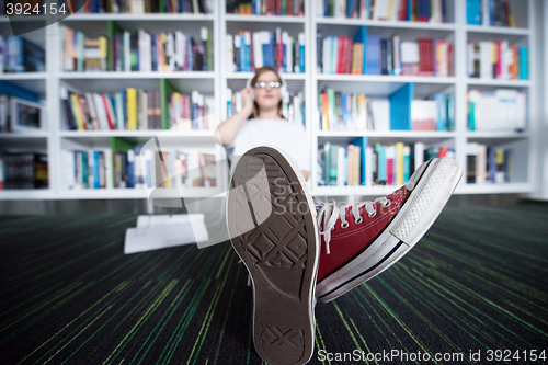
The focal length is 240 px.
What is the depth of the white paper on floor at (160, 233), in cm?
106.3
